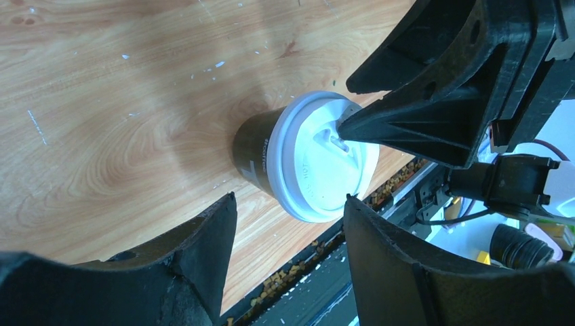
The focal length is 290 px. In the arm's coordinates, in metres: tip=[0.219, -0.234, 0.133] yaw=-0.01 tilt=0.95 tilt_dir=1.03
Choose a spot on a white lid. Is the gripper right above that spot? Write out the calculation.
White lid: at (320, 166)
Going straight down, the gripper lands at: (204, 171)
Gap right in the image: about 0.040 m
Gap up in the image: about 0.012 m
Image right, in the arm's axes = (cos(yaw), sin(yaw)) = (cos(-0.01), sin(-0.01)) = (1.000, -0.010)
Image up, in the arm's axes = (-sin(yaw), cos(yaw)) = (0.010, 1.000)
Move = gap right * image right + gap up * image up = 0.040 * (1.000, -0.010) + 0.012 * (0.010, 1.000) = (0.040, 0.012) m
Goal = tip + move = (0.219, -0.234) + (0.040, 0.012) = (0.259, -0.222) m
Distance to move = sqrt(0.040^2 + 0.012^2) = 0.042 m
Lined up (within 0.02 m)? 0.042 >= 0.02, so no
